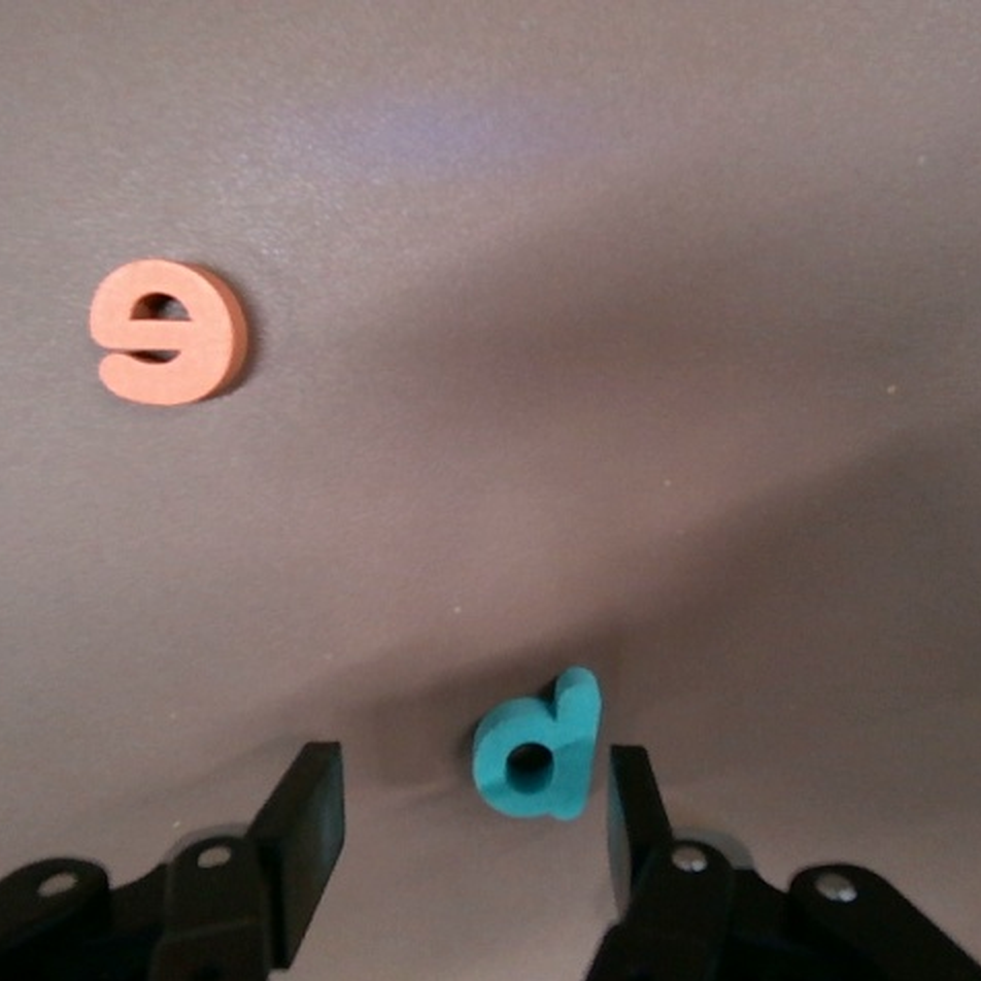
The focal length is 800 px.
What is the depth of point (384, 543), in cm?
16.2
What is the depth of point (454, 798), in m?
0.177
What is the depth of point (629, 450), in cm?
15.7
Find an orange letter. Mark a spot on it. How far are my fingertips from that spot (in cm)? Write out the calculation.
Where the fingertips would meet: pixel (480, 788), depth ≈ 16.4 cm
Orange letter: pixel (172, 334), depth ≈ 14.4 cm
Forward = object depth − fingertip depth = 14.4 − 16.4 = -2.0 cm
Right of the fingertips ≈ -5.5 cm
Down from the fingertips ≈ -8.9 cm
Distance = √(forward² + right² + down²) = √((-2.0)² + (-5.5)² + (-8.9)²) = 10.7 cm
